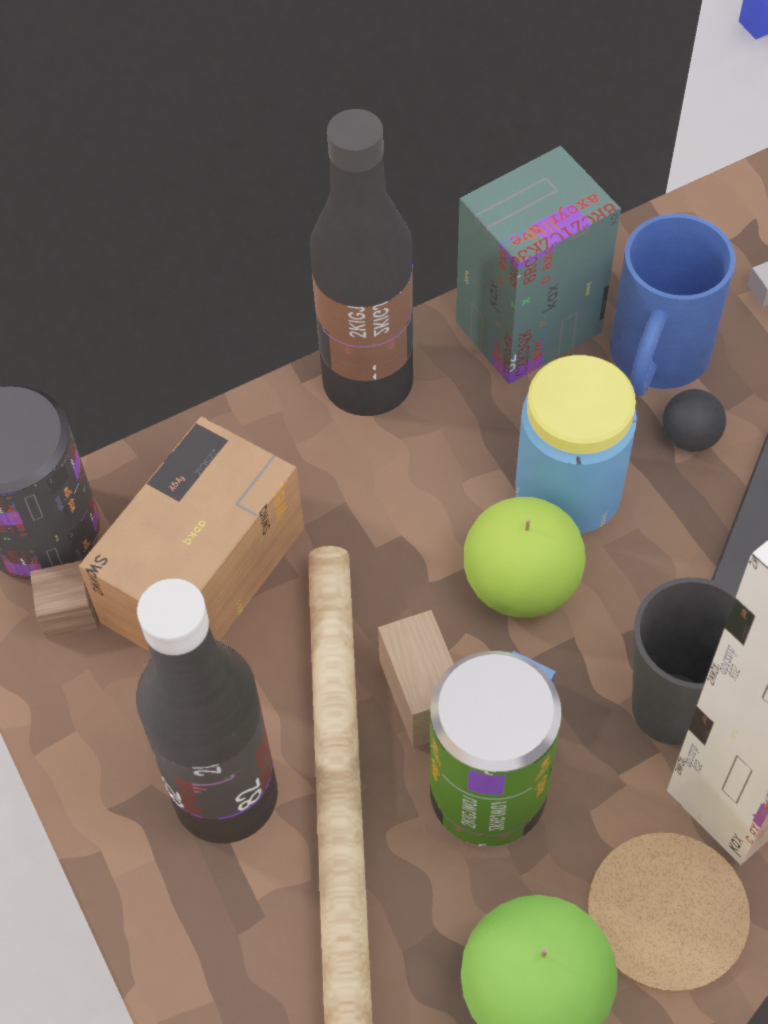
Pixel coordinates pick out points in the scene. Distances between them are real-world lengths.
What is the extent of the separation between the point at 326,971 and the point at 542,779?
15.2 centimetres

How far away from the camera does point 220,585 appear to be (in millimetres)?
933

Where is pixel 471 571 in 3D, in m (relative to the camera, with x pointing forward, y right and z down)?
(0.949, 0.051, 0.035)

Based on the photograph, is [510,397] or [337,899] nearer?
[337,899]

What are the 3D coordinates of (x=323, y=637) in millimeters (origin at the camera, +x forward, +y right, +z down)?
(948, -35, 73)

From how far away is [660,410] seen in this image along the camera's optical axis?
1053 mm

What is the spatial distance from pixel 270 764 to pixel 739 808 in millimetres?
250

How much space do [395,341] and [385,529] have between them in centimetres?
11.7

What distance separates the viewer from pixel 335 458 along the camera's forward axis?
1.040 meters

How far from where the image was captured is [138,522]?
3.061ft

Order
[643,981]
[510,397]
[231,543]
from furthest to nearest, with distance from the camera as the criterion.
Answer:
[510,397]
[231,543]
[643,981]

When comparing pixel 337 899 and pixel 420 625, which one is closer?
pixel 337 899

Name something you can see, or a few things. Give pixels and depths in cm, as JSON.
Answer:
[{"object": "jar", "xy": [577, 438], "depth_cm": 91.6}, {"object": "bottle", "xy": [203, 719], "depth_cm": 78.0}]

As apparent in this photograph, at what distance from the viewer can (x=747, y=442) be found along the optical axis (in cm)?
103.9

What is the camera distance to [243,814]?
0.882 metres

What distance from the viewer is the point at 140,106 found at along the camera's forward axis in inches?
50.97

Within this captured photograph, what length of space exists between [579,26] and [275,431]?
63.8 centimetres

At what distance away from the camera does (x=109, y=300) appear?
1460 millimetres
